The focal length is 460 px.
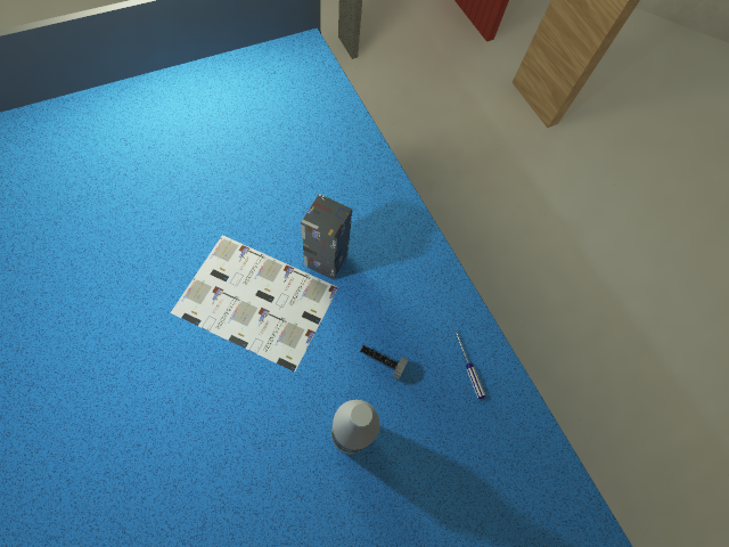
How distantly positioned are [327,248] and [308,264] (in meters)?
0.133

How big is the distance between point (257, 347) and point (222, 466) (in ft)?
0.776

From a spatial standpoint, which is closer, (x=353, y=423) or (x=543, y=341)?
(x=353, y=423)

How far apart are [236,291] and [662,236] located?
1870 millimetres

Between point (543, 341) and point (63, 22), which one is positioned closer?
point (63, 22)

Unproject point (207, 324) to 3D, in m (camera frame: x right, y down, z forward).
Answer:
(-0.333, 0.108, 0.985)

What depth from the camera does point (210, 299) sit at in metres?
1.007

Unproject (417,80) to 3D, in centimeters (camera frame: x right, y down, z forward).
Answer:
(25.9, -94.3, 226.4)

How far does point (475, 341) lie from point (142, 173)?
0.878 metres

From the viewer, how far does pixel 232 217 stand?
1.093m

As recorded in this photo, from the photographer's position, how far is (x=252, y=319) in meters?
0.996

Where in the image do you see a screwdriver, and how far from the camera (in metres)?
(473, 374), 0.971 metres

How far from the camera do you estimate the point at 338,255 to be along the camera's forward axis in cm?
97.6

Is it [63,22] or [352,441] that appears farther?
[63,22]

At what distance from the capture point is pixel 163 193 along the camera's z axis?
1.104 m

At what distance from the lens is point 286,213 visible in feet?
3.634

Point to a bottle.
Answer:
(351, 432)

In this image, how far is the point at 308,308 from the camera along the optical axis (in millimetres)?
1017

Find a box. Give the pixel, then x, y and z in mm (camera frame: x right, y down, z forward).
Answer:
(326, 236), at (-72, -70, 875)

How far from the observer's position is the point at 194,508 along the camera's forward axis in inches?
33.30
